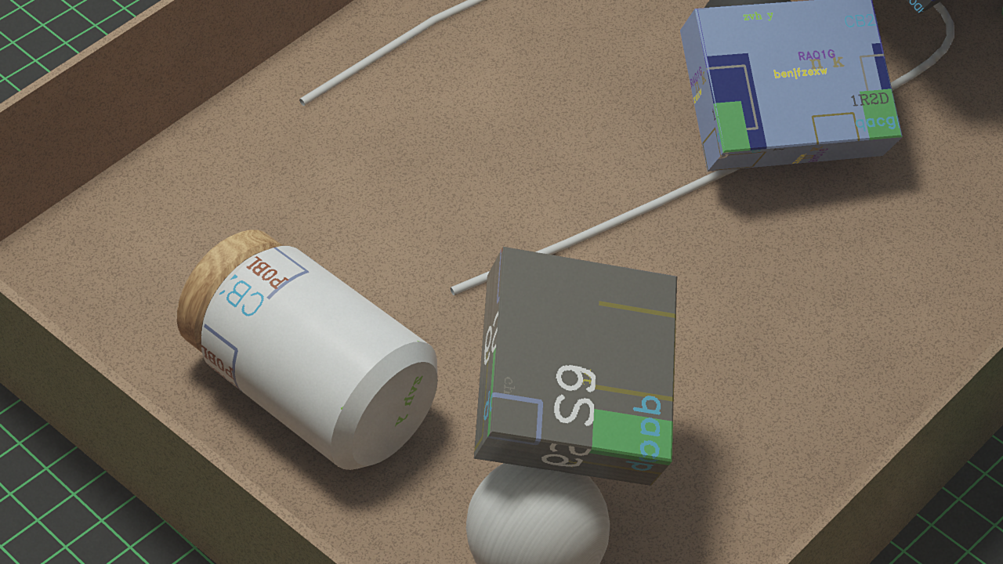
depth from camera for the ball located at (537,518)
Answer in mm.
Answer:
Approx. 822 millimeters.
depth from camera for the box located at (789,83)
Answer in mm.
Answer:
Approx. 983 millimeters.
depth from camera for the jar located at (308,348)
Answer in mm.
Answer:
Approx. 869 millimeters.
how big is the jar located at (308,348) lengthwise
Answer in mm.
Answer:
Approx. 115 millimeters.
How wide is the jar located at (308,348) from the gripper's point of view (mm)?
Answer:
Approx. 61 millimeters.
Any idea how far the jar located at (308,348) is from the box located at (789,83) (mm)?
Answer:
Approx. 267 millimeters.
